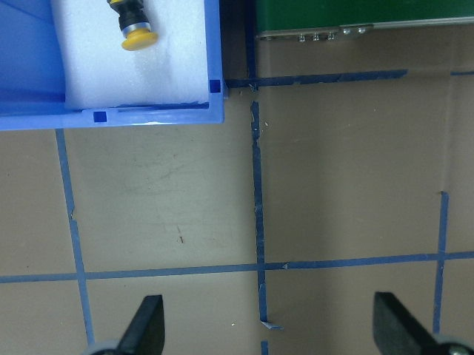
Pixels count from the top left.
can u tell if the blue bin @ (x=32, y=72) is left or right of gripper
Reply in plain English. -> That's left.
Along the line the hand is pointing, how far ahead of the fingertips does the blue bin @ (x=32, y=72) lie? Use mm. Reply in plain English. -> 187 mm more.
